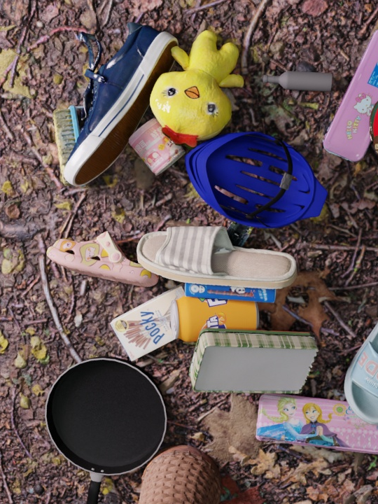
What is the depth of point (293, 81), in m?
1.050
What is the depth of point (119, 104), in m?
0.990
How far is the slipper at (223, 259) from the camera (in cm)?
106.7
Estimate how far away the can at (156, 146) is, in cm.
108.3
